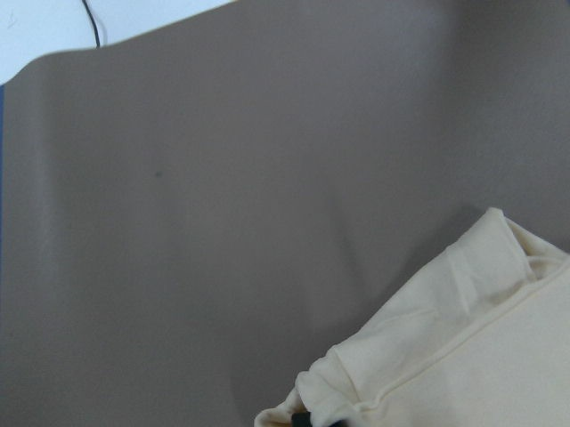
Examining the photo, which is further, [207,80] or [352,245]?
[207,80]

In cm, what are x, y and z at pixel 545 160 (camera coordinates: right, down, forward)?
(14.1, -3.0, 22.4)

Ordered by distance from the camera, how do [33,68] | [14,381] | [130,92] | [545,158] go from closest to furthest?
[545,158] < [14,381] < [130,92] < [33,68]

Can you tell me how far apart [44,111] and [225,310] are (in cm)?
20.3

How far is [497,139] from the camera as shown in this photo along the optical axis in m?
0.232

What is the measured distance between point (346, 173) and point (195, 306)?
117 millimetres

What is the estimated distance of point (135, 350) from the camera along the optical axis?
0.237 meters

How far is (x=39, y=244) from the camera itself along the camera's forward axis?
268 mm

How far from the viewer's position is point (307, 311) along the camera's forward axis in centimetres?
22.6

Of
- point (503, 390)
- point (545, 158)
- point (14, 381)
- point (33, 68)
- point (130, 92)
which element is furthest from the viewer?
point (33, 68)

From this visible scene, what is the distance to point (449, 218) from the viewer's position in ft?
0.740

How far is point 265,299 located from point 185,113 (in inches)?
5.35

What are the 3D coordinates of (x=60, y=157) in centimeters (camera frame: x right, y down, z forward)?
(-15.5, -4.0, 28.5)

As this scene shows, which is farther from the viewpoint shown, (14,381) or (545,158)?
(14,381)

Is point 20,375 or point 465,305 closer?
point 465,305

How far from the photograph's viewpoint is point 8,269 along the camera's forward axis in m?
0.268

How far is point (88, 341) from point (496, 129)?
26.6 cm

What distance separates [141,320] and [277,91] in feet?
0.541

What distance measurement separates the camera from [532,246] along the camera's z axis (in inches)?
8.21

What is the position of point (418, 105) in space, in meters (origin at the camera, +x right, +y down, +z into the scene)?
(0.079, -0.066, 0.247)

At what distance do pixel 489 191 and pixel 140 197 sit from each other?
20.7cm

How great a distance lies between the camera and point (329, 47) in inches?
10.62

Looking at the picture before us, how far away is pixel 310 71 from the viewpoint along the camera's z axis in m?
0.268
